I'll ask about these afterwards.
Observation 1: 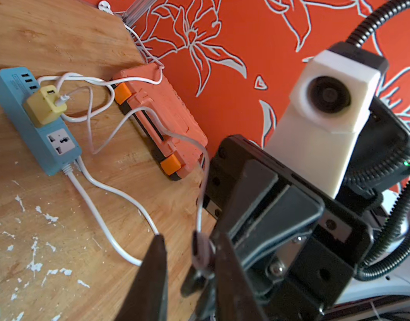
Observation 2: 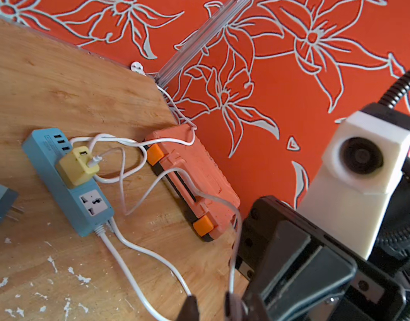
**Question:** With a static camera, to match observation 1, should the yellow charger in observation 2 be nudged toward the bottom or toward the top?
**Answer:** toward the top

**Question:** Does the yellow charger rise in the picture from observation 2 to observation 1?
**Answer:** yes

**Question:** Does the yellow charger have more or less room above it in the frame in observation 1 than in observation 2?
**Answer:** less

